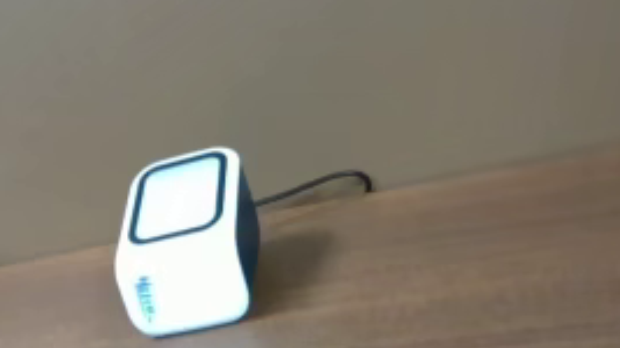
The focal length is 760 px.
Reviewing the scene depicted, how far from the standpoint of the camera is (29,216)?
0.706 m

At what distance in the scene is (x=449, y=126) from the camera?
609 millimetres

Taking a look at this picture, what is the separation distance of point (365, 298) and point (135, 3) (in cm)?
30.0

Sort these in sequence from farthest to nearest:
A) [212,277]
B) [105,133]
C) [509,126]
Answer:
1. [105,133]
2. [509,126]
3. [212,277]

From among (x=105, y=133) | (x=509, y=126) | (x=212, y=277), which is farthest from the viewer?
(x=105, y=133)

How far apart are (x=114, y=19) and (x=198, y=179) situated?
0.163 metres

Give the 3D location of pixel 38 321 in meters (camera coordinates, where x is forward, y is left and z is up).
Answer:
(0.595, 0.222, -0.120)

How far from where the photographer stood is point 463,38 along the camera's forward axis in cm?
57.8

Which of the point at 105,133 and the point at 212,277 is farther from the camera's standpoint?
the point at 105,133

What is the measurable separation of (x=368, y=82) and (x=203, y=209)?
0.174 m

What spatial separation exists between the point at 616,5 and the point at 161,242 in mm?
360

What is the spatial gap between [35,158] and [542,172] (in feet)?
1.432

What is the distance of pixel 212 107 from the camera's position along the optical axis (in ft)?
2.073

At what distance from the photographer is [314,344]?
1.507 feet

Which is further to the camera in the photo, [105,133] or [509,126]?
[105,133]

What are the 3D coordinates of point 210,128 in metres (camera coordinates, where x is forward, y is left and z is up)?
(0.640, 0.085, 0.037)

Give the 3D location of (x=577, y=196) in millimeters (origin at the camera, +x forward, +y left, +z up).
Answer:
(536, -185, -16)

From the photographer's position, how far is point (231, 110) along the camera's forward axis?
630mm

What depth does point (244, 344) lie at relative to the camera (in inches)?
18.94

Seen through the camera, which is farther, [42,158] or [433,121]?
[42,158]

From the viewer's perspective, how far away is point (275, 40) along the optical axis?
0.600 m

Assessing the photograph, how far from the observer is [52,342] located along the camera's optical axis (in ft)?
1.820

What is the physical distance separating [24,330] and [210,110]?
0.774 ft
